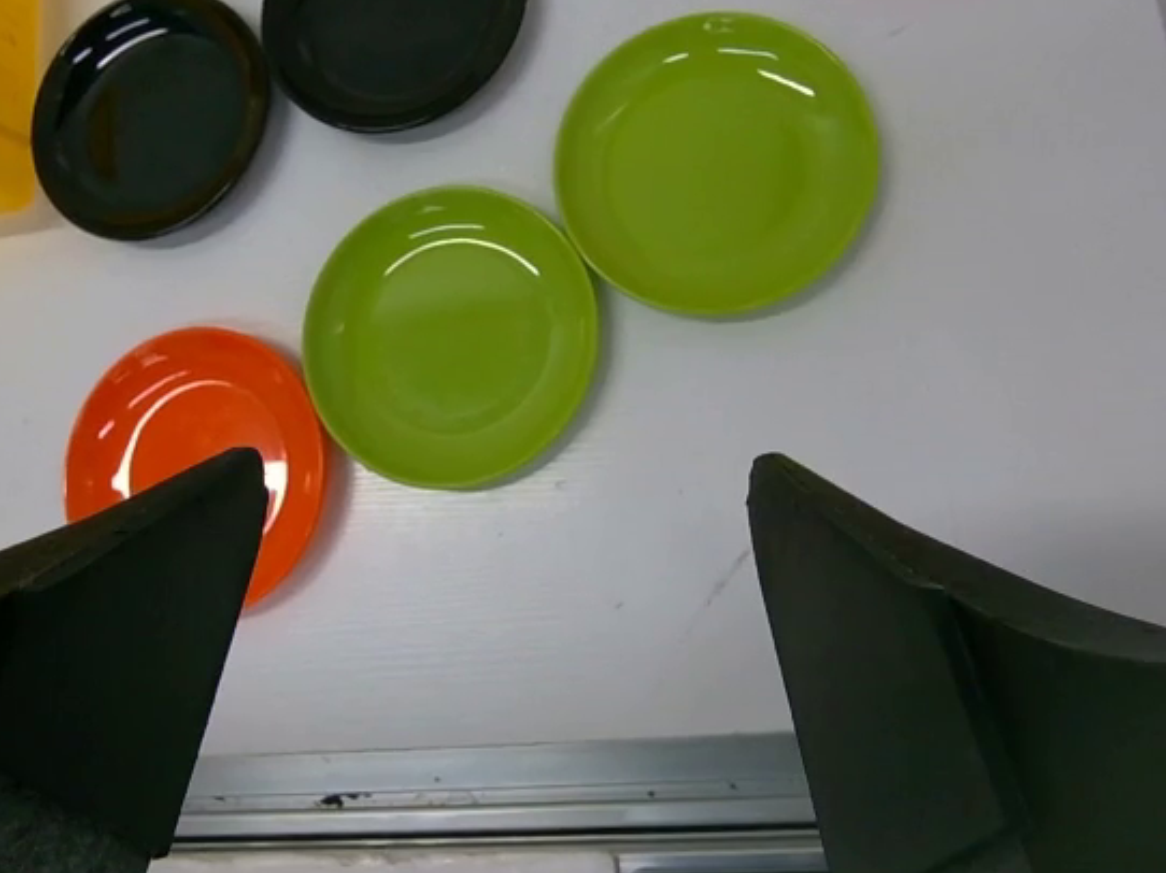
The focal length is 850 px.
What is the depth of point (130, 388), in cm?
45.4
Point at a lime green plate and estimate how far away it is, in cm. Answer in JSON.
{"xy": [719, 145], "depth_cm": 41.4}
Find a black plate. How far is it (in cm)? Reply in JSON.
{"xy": [394, 5], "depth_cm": 46.1}
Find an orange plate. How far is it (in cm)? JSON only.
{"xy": [198, 392], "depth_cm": 45.0}
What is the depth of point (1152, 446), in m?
0.358
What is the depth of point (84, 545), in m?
0.097
